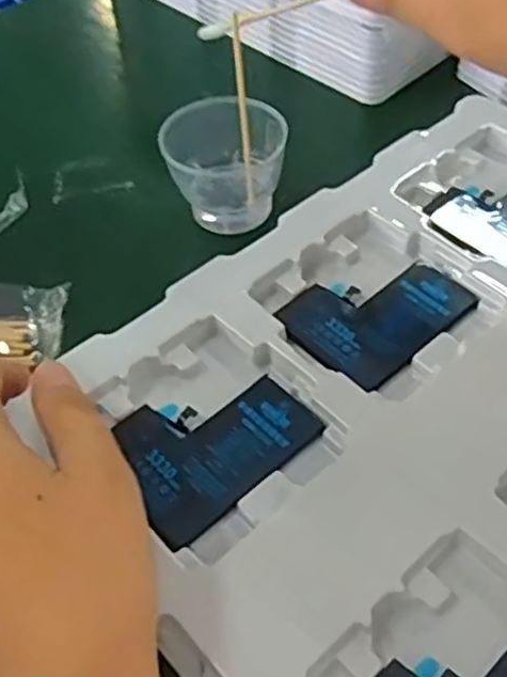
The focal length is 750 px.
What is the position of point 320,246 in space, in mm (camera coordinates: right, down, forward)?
(33, -45, 361)

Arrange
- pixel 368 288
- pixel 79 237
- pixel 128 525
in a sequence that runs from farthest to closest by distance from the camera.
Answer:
pixel 79 237, pixel 368 288, pixel 128 525

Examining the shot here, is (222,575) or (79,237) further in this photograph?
(79,237)

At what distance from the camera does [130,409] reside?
1.029 feet

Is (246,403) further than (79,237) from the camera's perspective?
No

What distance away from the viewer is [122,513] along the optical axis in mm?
236

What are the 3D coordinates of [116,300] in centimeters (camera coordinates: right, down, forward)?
(-7.4, -2.0, 41.0)

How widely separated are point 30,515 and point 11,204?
0.734ft

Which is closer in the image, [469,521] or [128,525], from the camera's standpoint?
[128,525]

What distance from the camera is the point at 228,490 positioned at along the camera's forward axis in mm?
286

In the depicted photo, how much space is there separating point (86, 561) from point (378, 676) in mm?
102

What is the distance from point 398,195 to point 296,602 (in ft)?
0.706

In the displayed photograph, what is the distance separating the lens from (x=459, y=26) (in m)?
0.267

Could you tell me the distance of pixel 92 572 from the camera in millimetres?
218

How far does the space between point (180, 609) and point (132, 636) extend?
0.124 feet

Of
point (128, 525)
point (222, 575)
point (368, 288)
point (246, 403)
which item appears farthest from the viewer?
point (368, 288)

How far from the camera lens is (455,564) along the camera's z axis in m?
0.267

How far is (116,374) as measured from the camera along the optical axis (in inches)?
12.49

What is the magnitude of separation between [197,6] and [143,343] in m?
0.319

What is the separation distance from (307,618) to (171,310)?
0.487 ft

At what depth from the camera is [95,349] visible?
0.326m

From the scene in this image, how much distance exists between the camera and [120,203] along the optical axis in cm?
42.7

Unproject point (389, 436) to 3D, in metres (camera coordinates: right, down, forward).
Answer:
(0.053, 0.038, 0.291)
